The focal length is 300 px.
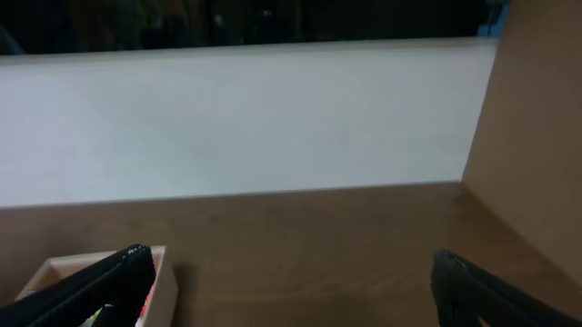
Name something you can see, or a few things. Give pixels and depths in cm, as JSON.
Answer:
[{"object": "white wall", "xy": [272, 118], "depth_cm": 72.2}, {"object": "brown panel", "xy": [536, 118], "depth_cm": 59.6}, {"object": "container", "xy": [162, 295], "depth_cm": 44.1}]

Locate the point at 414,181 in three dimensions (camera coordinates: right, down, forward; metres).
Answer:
(0.356, 0.054, 0.833)

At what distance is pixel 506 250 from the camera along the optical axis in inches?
23.33

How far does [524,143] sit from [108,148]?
0.962 meters

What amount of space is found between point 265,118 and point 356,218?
324mm

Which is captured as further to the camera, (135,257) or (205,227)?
(205,227)

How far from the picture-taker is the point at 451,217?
2.275ft

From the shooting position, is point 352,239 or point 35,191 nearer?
point 352,239

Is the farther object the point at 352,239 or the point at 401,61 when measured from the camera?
the point at 401,61

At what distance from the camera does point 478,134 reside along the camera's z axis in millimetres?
763

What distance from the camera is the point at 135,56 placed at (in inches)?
25.18

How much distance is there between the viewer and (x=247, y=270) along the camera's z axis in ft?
1.864

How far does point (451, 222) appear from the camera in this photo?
673 millimetres

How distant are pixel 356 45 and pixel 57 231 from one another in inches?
31.95

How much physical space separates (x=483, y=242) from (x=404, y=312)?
10.64 inches

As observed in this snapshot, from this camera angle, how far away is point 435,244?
61.4 cm

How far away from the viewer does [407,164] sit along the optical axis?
80.6cm

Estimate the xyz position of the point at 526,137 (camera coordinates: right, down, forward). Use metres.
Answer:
(0.508, -0.053, 0.624)
